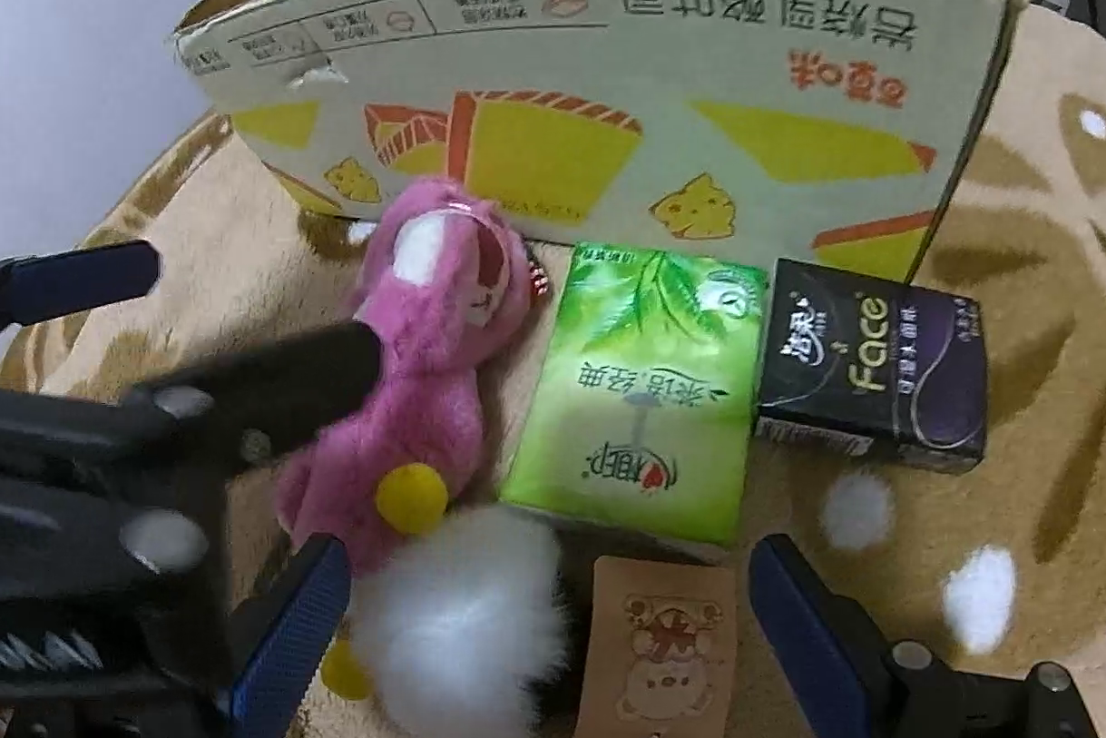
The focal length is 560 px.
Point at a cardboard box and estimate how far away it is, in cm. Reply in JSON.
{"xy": [735, 42], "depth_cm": 8.9}
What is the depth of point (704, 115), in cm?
11.1
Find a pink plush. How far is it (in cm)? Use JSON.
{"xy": [443, 287], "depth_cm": 12.2}
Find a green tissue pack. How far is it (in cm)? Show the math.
Location: (640, 418)
Edge pixels: (542, 368), (752, 410)
Size in pixels = √((752 − 542)² + (410 − 368)²) = 214 px
Actual size ≈ 5.0 cm
Depth = focal length × actual size / size in pixels = 560 × 5.0 / 214 = 13.1 cm
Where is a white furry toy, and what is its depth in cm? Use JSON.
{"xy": [458, 627], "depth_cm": 10.6}
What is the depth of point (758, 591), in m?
0.101
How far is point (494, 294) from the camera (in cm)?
14.6
